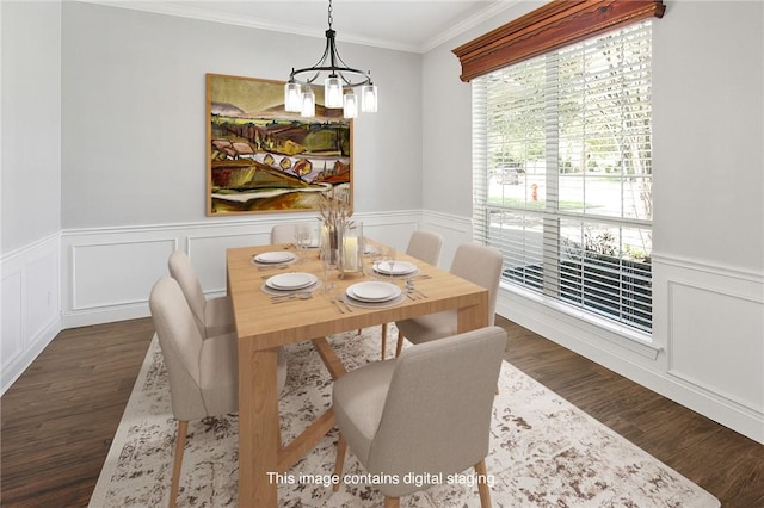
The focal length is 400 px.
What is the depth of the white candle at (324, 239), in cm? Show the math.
Opposite edges: (320, 223), (322, 251)
Physical size ~ 15.3 cm
Size in pixels = sqrt((322 - 320)**2 + (251 - 223)**2) = 28 px
Depth = focal length * physical size / size in pixels = 400 * 15.3 / 28 = 218.6 cm
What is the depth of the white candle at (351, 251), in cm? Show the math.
Opposite edges: (350, 236), (350, 271)
Physical size ~ 18.1 cm
Size in pixels = 271 - 236 = 35 px
Depth = focal length * physical size / size in pixels = 400 * 18.1 / 35 = 206.9 cm
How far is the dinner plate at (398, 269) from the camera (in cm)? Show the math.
Opposite edges: (372, 268), (418, 268)
Physical size ~ 24.3 cm
Size in pixels = 418 - 372 = 46 px
Depth = focal length * physical size / size in pixels = 400 * 24.3 / 46 = 211.3 cm
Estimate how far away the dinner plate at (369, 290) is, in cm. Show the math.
Opposite edges: (345, 292), (401, 292)
Physical size ~ 24.7 cm
Size in pixels = 401 - 345 = 56 px
Depth = focal length * physical size / size in pixels = 400 * 24.7 / 56 = 176.4 cm
